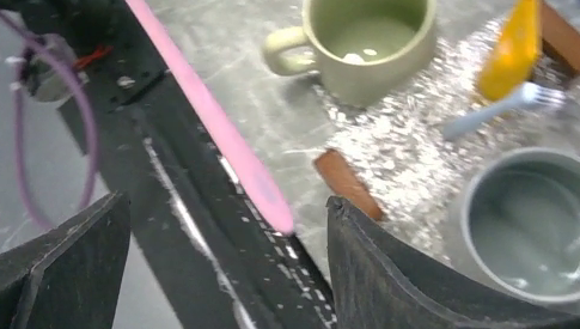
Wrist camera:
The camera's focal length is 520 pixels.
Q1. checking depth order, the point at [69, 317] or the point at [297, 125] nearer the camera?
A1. The point at [69, 317].

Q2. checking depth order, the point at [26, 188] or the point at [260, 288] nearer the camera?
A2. The point at [260, 288].

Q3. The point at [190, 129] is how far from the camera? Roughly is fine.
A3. 19 inches.

